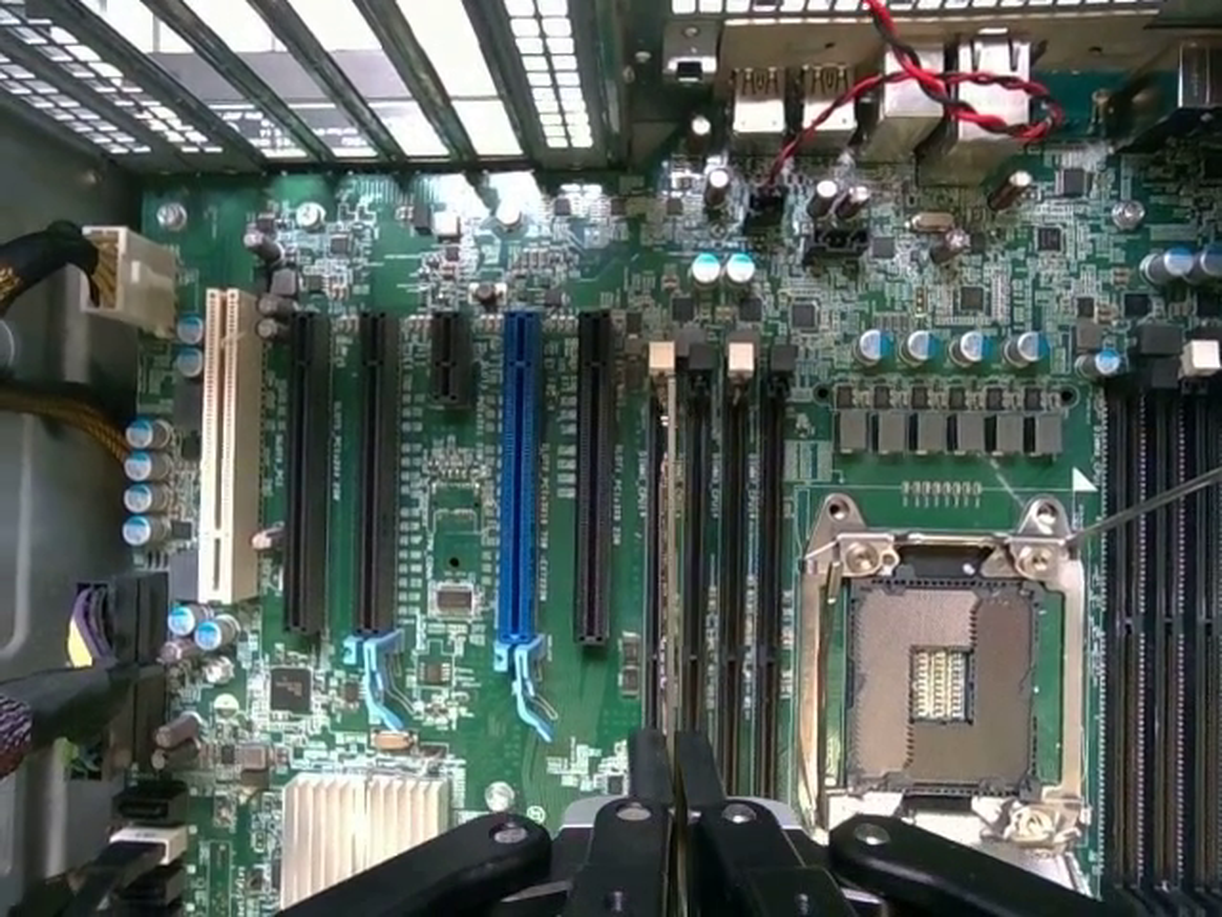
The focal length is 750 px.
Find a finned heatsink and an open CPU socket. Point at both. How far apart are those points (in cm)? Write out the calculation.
Finned heatsink: pixel (361, 830), depth ≈ 20.7 cm
Open CPU socket: pixel (940, 681), depth ≈ 20.5 cm
Gap in the image plane ≈ 16.5 cm
Depth gap = 20.7 - 20.5 = 0.2 cm
Distance = sqrt(gap in the image plane^2 + depth gap^2) = sqrt(16.5^2 + 0.2^2) = 16.5 cm
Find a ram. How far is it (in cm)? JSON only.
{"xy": [665, 554], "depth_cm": 20.9}
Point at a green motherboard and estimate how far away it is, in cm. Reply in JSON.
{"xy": [457, 574], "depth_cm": 21.4}
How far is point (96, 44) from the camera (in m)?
0.155
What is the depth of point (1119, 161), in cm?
20.6
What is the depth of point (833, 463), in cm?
20.9
